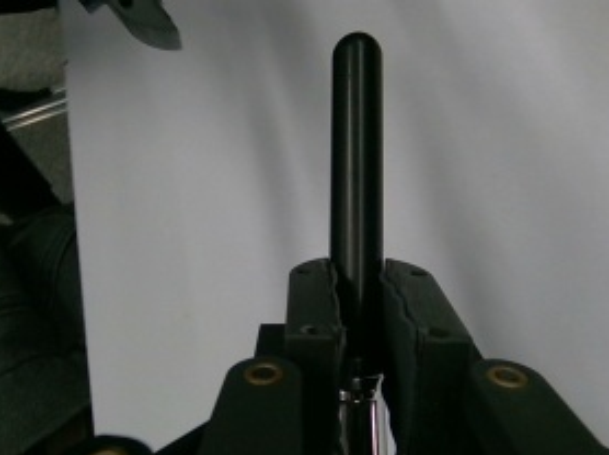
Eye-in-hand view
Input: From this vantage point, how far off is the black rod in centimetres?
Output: About 9.0 cm from the camera.
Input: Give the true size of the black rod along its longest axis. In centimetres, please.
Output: My estimate is 6.1 cm.
